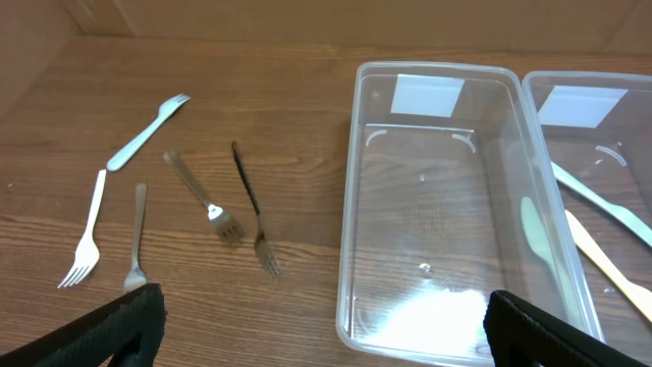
Sideways distance, fingertips to the thin metal fork located at <266, 255>? Report lengths in cm. Answer: Left: 7 cm
Please estimate how far the white plastic utensil located at <637, 294> lies ahead of the gripper tips along its pointing axis. Report lengths in cm. Answer: 18 cm
How far in front of the end effector tip, along its axis, is the pale plastic fork located at <87, 254>? Report lengths in cm. Answer: 23 cm
